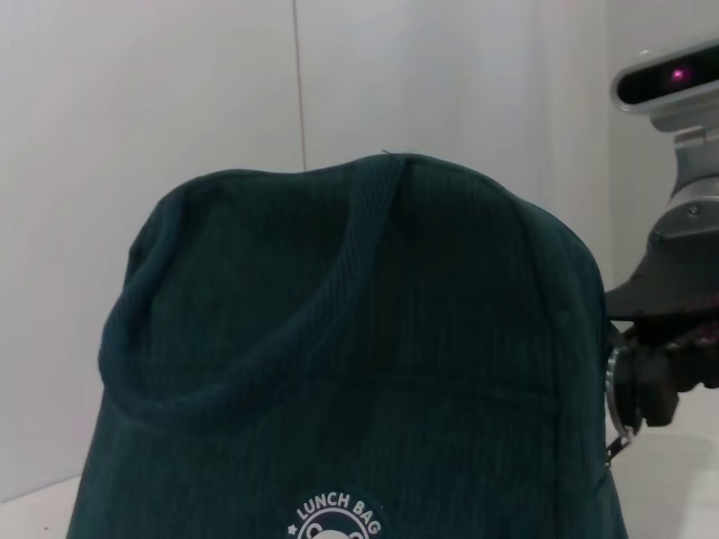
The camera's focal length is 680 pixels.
Which object, pixel <598, 228> or pixel <49, 104>, has more distance to the camera?
1) pixel <598, 228>
2) pixel <49, 104>
1

Distance of pixel <660, 478> from the lens?
1) 213cm
2) 109cm
3) 28cm
4) 55cm
4

Ranking pixel <345, 36> and pixel <612, 172> by distance from the camera, which comes out farther?
1) pixel <345, 36>
2) pixel <612, 172>
2

I'd like the distance from the camera to pixel <152, 184>.
1) 57cm
2) 104cm
1

Estimate how far pixel <660, 478> lies from pixel <49, 104> in the physical scene.
1) 25cm
2) 55cm
2

Roughly how far is pixel <612, 172> from pixel <598, 228> in the actual scene?
1) 17cm
2) 4cm
3) 8cm
1

distance from camera to pixel <389, 136>?
1) 40cm
2) 184cm
3) 85cm
4) 396cm
3

Straight-line distance, pixel <345, 36> to pixel <389, 136>?
1) 8cm
2) 13cm
2

